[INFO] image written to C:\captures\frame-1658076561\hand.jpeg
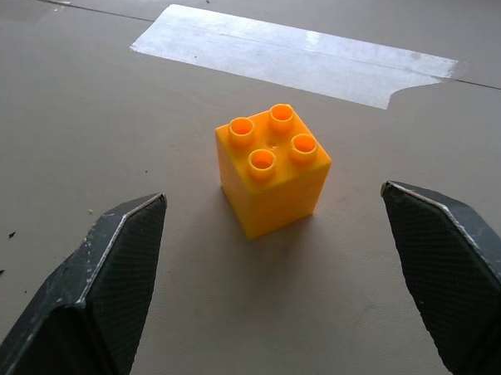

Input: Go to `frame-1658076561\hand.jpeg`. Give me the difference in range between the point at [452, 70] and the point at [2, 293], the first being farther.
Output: 8.9 cm
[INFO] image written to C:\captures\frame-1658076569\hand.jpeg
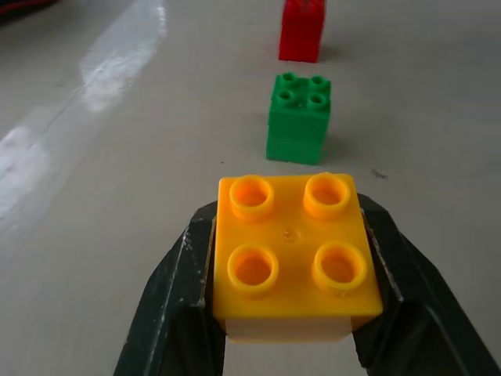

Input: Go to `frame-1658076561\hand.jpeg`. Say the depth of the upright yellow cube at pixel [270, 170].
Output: 11.4 cm
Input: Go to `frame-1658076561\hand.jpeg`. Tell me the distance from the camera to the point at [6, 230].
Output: 14.6 cm
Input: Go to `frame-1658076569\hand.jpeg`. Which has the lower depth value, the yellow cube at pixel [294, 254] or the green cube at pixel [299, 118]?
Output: the yellow cube
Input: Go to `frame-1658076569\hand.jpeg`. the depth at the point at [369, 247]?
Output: 7.0 cm
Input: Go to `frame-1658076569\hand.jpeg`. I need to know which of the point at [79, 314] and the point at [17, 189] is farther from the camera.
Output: the point at [17, 189]
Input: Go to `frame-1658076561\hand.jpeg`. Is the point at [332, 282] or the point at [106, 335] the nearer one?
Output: the point at [106, 335]
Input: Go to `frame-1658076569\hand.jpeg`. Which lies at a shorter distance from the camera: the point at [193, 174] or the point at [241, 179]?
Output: the point at [241, 179]
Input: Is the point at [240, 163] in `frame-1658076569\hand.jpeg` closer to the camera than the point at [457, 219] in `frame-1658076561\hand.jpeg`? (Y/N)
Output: N
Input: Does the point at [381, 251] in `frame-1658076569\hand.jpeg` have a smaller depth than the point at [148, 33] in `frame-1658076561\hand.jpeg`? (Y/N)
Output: Y
